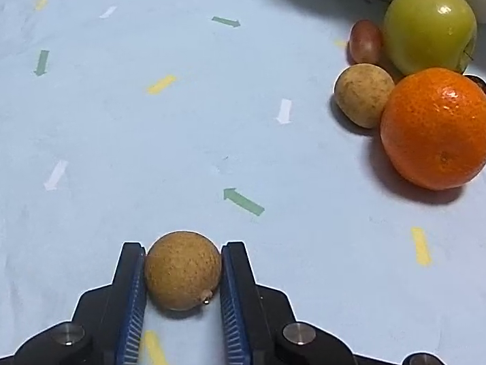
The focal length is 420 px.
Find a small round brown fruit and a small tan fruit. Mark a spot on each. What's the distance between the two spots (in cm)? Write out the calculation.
Small round brown fruit: pixel (182, 272), depth ~ 10.7 cm
Small tan fruit: pixel (364, 95), depth ~ 15.4 cm
Offset across the image ~ 9.0 cm
Depth offset = 15.4 - 10.7 = 4.7 cm
Total distance = sqrt(offset across the image**2 + depth offset**2) = sqrt(9.0**2 + 4.7**2) = 10.2 cm
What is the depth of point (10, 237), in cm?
13.9
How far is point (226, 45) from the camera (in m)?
0.202
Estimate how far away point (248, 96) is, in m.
0.179
